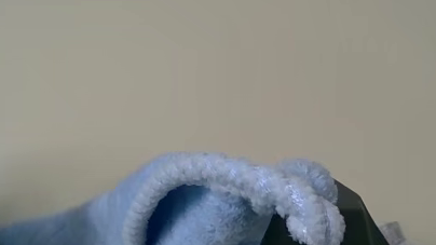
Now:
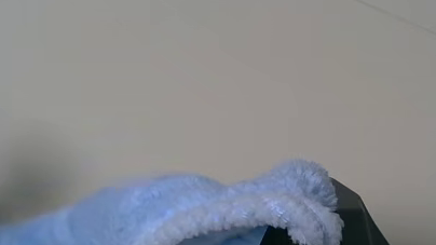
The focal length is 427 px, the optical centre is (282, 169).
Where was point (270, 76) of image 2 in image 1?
[419, 172]
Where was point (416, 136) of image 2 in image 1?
out of view
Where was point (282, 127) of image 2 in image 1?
[422, 230]
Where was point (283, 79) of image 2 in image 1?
[432, 179]
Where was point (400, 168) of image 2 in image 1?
out of view
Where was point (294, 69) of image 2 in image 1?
out of view
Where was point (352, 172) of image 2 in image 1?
out of view
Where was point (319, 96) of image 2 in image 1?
out of view
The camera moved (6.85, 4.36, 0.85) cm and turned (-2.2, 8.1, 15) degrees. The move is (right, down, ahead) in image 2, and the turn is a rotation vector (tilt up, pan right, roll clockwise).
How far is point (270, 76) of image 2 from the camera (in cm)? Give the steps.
Match in image 1: (419, 172)
Lens distortion: small
With the camera's turn undone = (419, 172) rotated by (2.2, -8.1, -15) degrees = (350, 129)
Parallax in x = 350 - 270 = 80 px
Pixels from centre = 350 - 282 = 68 px
Depth = (focal length * move right - pixels from centre * move ahead) / parallax = (427 * 6.85 - 68 * 0.85) / 80 = (2924.95 - 57.8) / 80 = 2867.15 / 80 = 35.8 cm
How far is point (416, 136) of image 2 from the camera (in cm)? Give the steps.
Match in image 1: out of view, so can't triangulate
Depth by eye: about 34.1 cm
